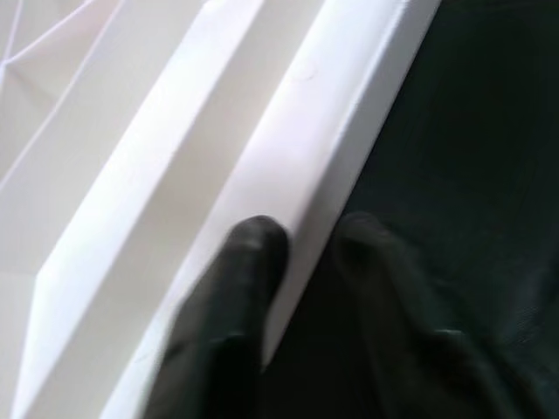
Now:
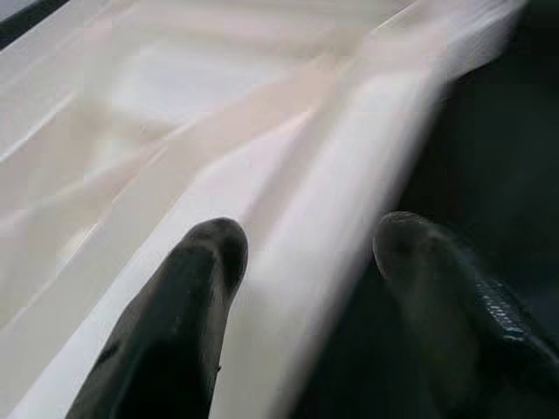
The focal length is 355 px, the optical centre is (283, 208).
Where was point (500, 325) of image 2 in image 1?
on the gripper
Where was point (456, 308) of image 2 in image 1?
on the gripper
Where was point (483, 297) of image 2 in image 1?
on the gripper
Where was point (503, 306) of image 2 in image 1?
on the gripper
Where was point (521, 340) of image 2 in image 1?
on the gripper
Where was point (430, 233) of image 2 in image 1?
on the gripper
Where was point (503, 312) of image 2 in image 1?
on the gripper
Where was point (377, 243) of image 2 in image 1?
on the gripper
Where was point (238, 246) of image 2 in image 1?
on the gripper
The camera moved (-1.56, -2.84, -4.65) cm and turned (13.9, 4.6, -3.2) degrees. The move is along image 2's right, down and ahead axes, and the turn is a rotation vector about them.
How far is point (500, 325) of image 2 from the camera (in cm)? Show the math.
Same point in image 1: it moves with the camera, so can't triangulate
Depth by eye ≈ 5.8 cm
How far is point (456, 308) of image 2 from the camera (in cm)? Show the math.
Same point in image 1: it moves with the camera, so can't triangulate
Depth by eye ≈ 6.6 cm
